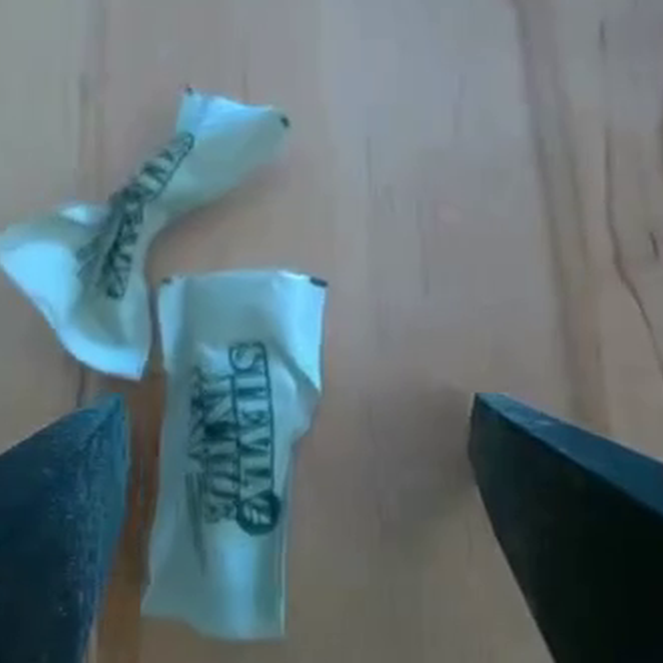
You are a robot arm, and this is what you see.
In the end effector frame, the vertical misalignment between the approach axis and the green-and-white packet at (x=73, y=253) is 25 mm up.
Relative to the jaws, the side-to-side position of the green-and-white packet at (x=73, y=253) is 39 mm left.
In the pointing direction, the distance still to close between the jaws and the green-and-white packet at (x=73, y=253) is 12 mm.
